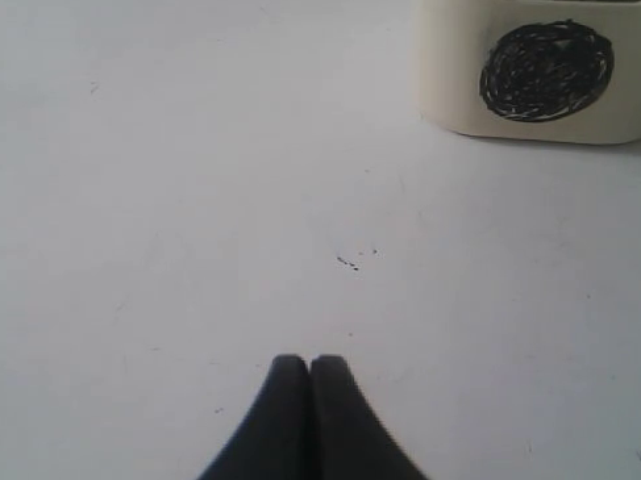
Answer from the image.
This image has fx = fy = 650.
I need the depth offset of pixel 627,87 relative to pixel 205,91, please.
-10 cm
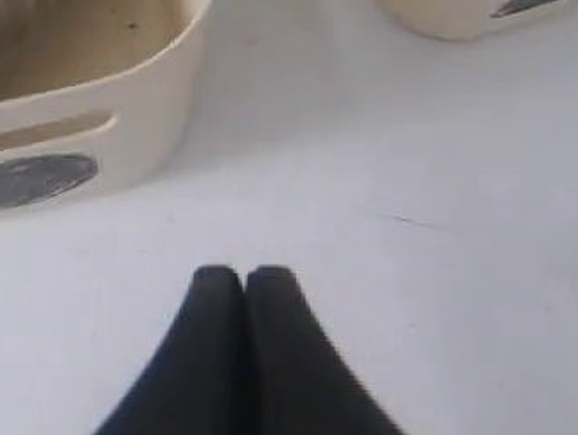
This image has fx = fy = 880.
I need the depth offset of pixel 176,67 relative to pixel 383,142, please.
-14 cm
